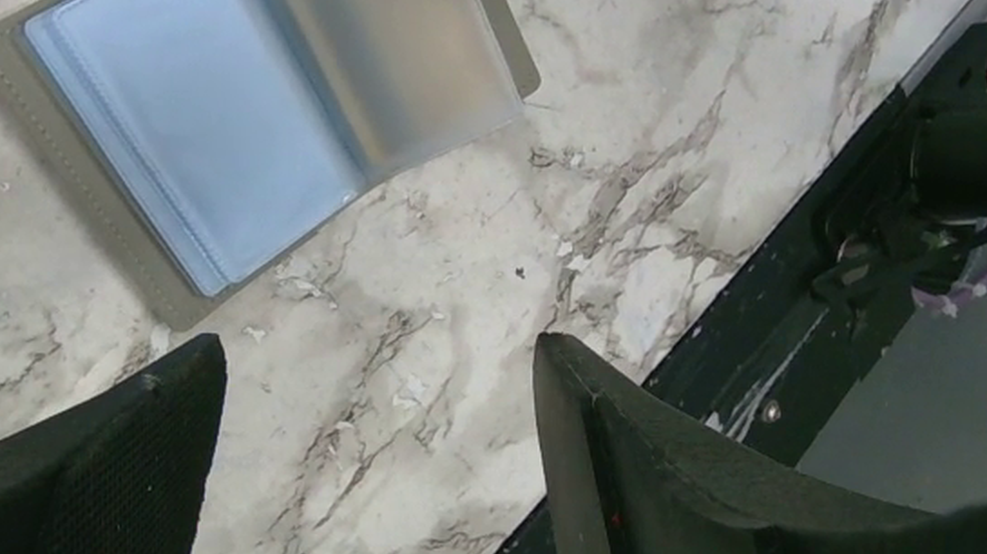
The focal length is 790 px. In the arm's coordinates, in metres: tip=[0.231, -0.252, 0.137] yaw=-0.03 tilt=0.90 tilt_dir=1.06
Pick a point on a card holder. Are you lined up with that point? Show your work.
Card holder: pixel (283, 53)
Where the gripper would land if lowered straight down: (205, 279)
Gap right in the picture ≈ 0.025 m
Gap up in the picture ≈ 0.072 m
Picture right, in the arm's axes = (cos(yaw), sin(yaw)) = (cos(-0.03), sin(-0.03)) = (1.000, -0.030)
Picture up, in the arm's axes = (-sin(yaw), cos(yaw)) = (0.030, 1.000)
Move = gap right × picture right + gap up × picture up = 0.025 × (1.000, -0.030) + 0.072 × (0.030, 1.000) = (0.027, 0.071) m
Target = tip + move = (0.231, -0.252) + (0.027, 0.071) = (0.258, -0.181) m
Distance to move = √(0.027² + 0.071²) = 0.076 m
Lined up (within 0.02 m)? 0.076 ≥ 0.02, so no
